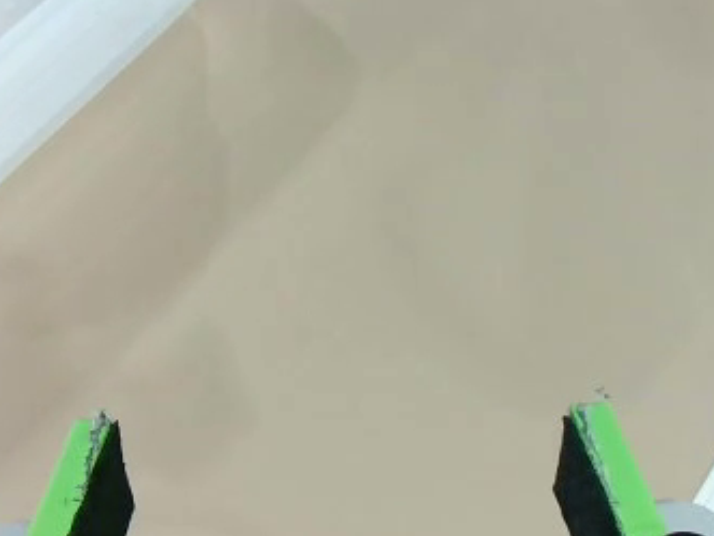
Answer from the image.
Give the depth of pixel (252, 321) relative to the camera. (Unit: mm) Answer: The camera is 378 mm from pixel (252, 321).
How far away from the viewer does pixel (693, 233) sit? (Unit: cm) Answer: 42.9 cm, roughly.
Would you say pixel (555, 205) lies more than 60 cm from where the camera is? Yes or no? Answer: no
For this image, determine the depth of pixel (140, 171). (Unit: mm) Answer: Approximately 392 mm.
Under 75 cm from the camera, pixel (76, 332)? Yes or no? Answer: yes
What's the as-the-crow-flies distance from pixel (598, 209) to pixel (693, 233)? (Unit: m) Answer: It comes to 0.063 m.
